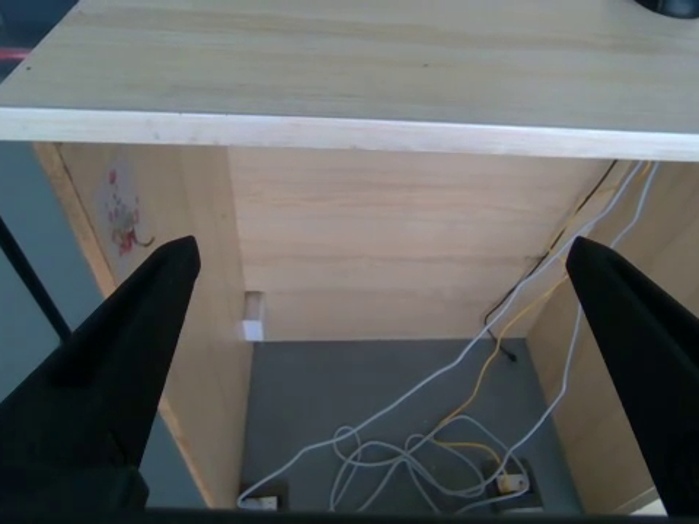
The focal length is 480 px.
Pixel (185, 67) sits 10.5 inches from the camera.
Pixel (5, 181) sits 61.2 inches from the camera.
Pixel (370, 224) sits 37.7 inches from the camera.
